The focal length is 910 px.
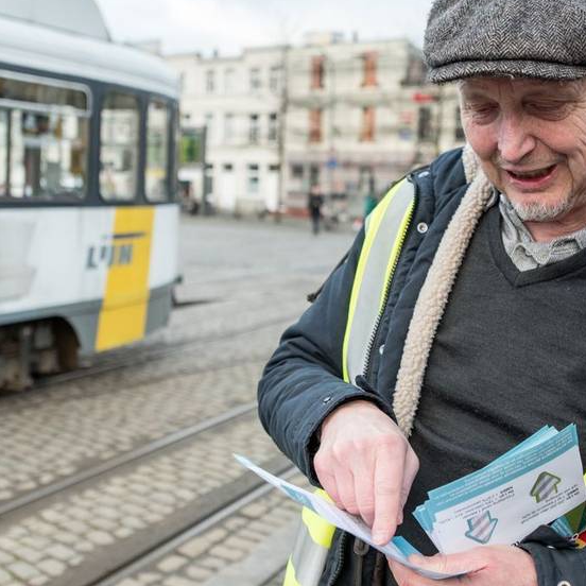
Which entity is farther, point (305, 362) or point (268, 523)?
point (268, 523)

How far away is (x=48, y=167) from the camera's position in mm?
7472

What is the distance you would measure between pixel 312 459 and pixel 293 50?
50984mm

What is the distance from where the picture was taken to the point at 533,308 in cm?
163

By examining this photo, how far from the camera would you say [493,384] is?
1643 millimetres

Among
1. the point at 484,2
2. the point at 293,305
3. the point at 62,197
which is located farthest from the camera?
the point at 293,305

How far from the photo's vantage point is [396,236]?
1.82 metres

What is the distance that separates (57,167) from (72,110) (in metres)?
0.50

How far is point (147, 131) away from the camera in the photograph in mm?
8581

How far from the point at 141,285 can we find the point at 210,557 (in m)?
4.12

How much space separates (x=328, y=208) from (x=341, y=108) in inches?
316

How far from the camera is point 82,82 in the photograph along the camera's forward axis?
7.64 meters

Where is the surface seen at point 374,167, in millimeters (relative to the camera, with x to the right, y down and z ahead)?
(4290, -6646, 47674)

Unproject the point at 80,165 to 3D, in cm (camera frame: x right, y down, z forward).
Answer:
(-182, -110, 783)

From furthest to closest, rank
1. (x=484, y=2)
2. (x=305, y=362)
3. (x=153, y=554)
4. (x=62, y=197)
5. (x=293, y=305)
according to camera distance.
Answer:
(x=293, y=305) → (x=62, y=197) → (x=153, y=554) → (x=305, y=362) → (x=484, y=2)

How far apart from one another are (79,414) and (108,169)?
2264 millimetres

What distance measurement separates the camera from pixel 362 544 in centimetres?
171

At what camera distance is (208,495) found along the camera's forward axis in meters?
5.55

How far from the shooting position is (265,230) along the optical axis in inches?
1283

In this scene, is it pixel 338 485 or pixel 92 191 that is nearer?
pixel 338 485

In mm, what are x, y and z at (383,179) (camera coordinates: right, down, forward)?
(4680, -5829, 46532)

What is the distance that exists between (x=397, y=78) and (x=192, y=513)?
4369cm

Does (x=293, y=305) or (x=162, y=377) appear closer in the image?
(x=162, y=377)
